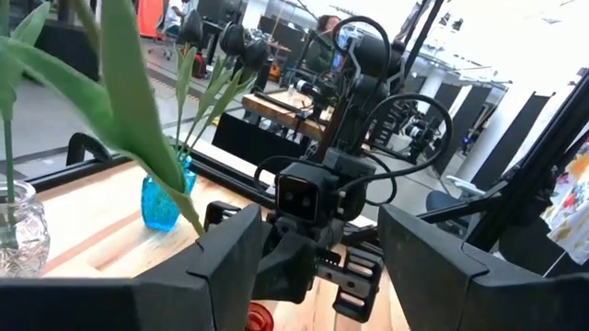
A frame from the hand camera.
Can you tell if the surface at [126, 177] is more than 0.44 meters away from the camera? yes
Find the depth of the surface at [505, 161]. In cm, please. 352.1
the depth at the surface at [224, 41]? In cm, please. 42.7
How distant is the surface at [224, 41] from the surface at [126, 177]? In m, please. 0.340
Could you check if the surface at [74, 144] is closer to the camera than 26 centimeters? no
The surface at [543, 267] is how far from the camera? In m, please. 2.308
